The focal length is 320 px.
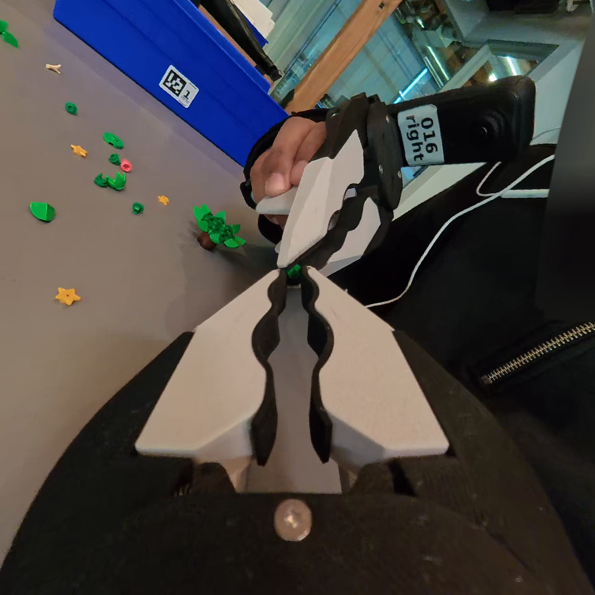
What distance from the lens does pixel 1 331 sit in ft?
0.421

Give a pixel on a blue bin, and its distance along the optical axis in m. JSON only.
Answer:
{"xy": [147, 26], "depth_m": 0.371}

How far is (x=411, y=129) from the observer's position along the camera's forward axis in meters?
0.230

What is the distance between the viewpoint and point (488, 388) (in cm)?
22.4

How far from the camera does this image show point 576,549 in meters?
0.156

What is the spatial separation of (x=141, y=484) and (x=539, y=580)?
0.214 ft

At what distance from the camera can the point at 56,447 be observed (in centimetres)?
11.7

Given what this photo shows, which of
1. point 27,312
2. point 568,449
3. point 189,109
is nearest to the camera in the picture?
point 27,312

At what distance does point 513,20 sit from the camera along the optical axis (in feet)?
10.186

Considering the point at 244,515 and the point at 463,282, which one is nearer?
the point at 244,515

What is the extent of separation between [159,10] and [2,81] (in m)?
0.223

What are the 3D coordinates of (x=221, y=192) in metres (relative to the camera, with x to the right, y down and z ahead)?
(-0.091, -0.124, 0.381)

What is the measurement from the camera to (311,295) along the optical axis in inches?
4.74

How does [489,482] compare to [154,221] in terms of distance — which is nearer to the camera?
[489,482]

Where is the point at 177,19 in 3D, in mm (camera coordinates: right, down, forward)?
(-137, -317, 370)

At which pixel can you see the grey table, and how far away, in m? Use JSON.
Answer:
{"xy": [40, 332], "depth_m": 0.138}

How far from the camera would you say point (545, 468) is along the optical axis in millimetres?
178

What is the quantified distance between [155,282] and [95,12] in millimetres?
364

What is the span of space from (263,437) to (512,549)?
4.7 cm

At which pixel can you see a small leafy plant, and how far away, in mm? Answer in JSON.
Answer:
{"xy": [218, 229], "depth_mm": 271}
